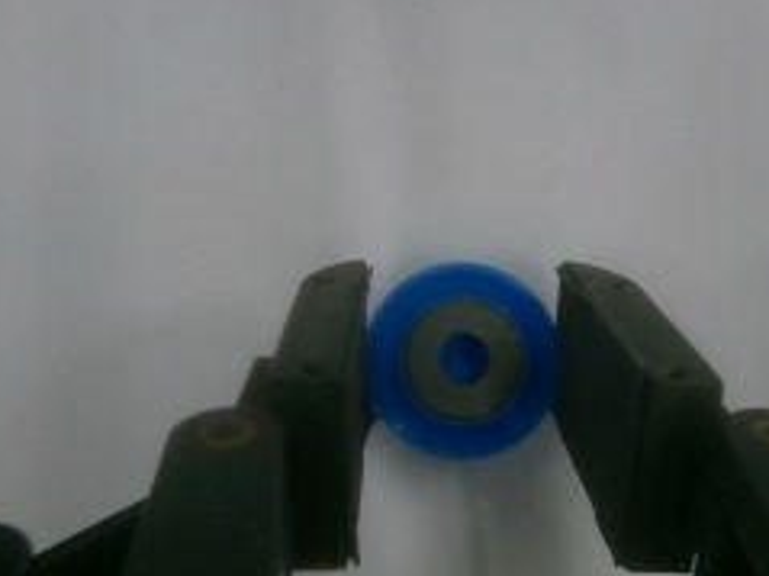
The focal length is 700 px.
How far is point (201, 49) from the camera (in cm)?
12.8
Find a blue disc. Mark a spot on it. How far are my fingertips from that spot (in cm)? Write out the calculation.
Where the fingertips would meet: pixel (453, 311), depth ≈ 11.2 cm
Blue disc: pixel (461, 326), depth ≈ 8.7 cm
Forward = object depth - fingertip depth = 8.7 - 11.2 = -2.5 cm
Right of the fingertips ≈ -0.1 cm
Down from the fingertips ≈ 0.0 cm
Total distance = √(forward² + right² + down²) = √((-2.5)² + (-0.1)² + 0.0²) = 2.5 cm
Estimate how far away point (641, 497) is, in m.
0.071
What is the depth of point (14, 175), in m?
0.125
